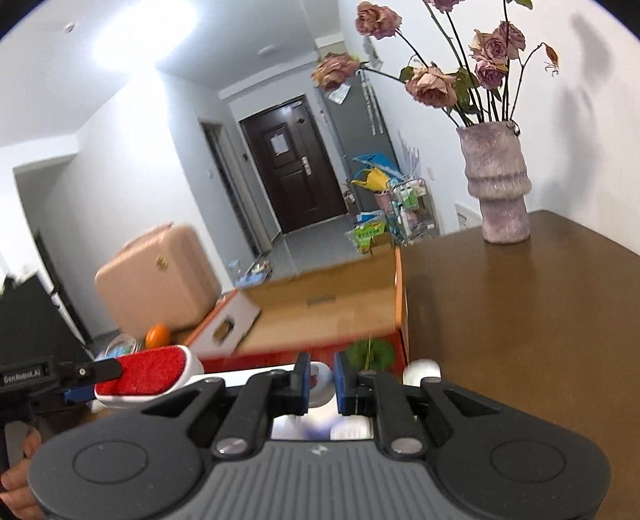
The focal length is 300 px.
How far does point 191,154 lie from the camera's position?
2.66 meters

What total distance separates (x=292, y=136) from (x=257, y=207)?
1.30m

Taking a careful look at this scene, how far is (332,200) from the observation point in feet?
15.30

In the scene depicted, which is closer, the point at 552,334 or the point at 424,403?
the point at 424,403

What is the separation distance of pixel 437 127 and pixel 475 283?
3.951ft

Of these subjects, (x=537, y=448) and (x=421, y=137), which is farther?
(x=421, y=137)

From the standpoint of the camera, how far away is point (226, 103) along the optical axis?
12.855 feet

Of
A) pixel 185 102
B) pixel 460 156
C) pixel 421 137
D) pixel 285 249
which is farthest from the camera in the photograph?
pixel 285 249

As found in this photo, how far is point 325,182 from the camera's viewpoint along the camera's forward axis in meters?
4.54

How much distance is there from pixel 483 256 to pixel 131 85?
11.205ft

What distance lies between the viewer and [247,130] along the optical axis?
4200 mm

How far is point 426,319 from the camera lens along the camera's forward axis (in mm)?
395

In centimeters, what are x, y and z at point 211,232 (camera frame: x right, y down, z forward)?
(-110.5, -56.7, 281.2)

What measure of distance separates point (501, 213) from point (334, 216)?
14.496 feet

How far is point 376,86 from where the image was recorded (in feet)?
7.19

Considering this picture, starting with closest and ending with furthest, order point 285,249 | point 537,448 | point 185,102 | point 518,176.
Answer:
point 537,448
point 518,176
point 185,102
point 285,249

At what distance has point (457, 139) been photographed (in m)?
1.07

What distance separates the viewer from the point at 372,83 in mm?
2300

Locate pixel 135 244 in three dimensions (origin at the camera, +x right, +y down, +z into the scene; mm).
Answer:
(-461, -110, 626)

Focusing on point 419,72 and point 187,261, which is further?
point 187,261

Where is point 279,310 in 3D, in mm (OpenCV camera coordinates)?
(-81, 42, 570)

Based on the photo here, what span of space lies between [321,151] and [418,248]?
424.1cm

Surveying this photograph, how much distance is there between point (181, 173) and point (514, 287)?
2.87 metres
